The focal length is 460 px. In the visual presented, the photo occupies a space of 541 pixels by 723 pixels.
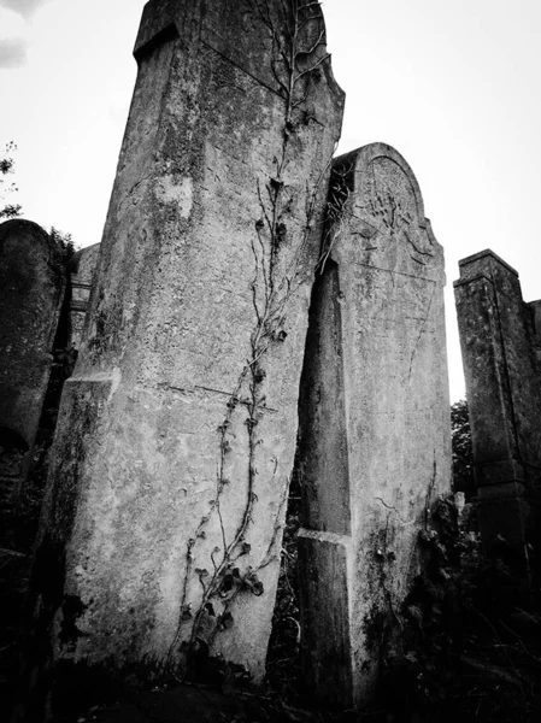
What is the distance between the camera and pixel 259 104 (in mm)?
2422

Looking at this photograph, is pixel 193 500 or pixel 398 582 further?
pixel 398 582

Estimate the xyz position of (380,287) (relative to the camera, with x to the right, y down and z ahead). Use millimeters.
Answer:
(671, -454, 2803)

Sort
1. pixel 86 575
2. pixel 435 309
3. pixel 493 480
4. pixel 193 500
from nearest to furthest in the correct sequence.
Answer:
pixel 86 575, pixel 193 500, pixel 435 309, pixel 493 480

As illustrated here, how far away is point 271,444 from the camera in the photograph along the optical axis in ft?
7.42

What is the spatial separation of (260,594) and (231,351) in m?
1.13

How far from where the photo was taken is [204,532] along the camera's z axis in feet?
6.51

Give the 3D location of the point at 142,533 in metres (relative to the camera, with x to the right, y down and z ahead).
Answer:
(-0.50, 0.67, 1.79)

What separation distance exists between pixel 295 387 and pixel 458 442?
15.7 m

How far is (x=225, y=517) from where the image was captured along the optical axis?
81.4 inches

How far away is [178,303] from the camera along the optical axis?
201cm

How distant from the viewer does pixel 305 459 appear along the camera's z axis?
2.56 meters

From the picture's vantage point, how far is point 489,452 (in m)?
4.12

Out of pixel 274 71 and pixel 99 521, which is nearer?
pixel 99 521

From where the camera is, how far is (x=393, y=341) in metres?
2.79

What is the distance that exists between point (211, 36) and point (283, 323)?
1449mm

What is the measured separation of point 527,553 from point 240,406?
2984 mm

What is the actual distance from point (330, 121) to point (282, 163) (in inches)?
22.7

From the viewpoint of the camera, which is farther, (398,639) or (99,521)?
(398,639)

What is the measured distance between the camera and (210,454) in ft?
6.70

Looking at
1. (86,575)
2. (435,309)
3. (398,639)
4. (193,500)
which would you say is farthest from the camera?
(435,309)

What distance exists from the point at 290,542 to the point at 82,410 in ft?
9.59

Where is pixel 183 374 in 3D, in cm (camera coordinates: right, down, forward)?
(-38, 6, 199)
